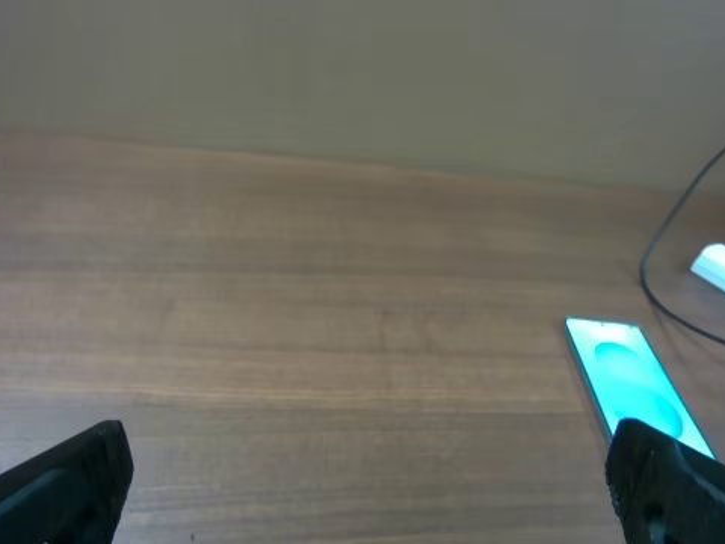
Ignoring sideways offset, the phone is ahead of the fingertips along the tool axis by 9.5 inches.
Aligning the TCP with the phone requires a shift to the right.
